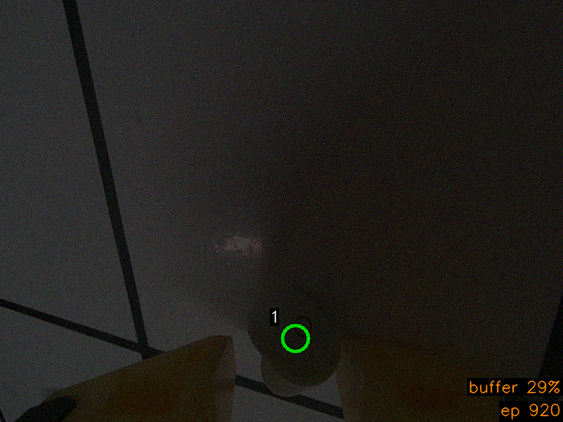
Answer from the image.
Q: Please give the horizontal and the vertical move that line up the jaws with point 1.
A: right by 0cm, then up by 1cm
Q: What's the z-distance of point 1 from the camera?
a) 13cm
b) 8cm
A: b
